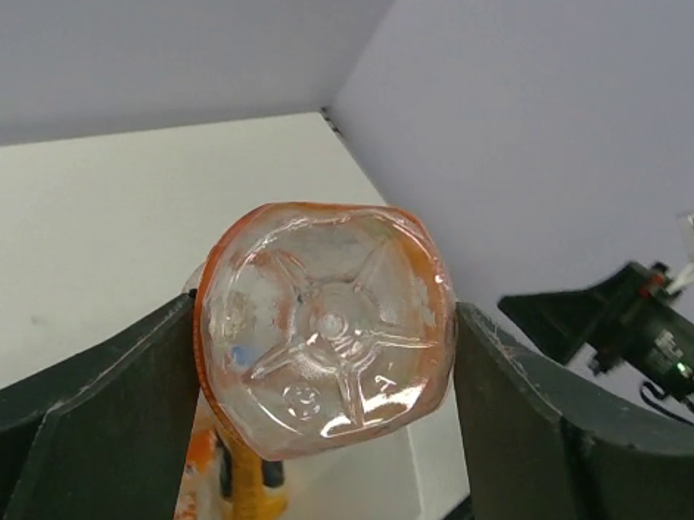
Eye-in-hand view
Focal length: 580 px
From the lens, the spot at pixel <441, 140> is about 101.7 cm away.
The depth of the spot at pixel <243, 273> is 13.8 cm.
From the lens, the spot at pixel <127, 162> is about 83.9 cm away.
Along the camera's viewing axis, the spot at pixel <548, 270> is 93.9 cm out.
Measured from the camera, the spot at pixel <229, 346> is 13.4 cm away.
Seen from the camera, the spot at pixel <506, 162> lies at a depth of 94.2 cm.
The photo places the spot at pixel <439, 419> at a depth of 84.3 cm.
